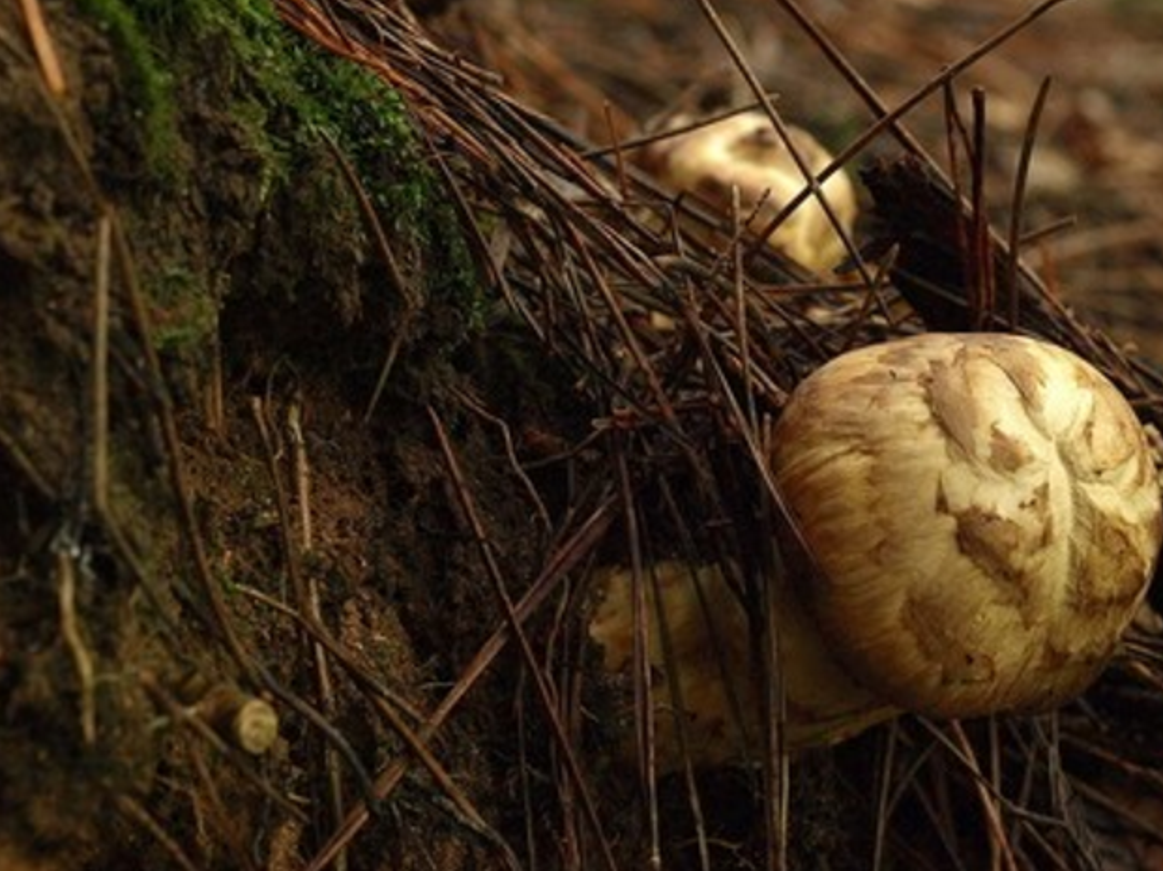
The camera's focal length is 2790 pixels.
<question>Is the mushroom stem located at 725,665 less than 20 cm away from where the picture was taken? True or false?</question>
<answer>False.</answer>
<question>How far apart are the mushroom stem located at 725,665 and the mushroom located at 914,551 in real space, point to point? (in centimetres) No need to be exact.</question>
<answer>4 cm.</answer>
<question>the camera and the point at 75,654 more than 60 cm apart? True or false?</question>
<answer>False.</answer>
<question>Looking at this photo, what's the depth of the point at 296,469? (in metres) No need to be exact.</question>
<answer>0.41 m.</answer>
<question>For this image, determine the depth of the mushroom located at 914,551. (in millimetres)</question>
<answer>401 mm.</answer>
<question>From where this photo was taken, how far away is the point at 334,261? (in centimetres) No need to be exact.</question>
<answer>41 cm.</answer>
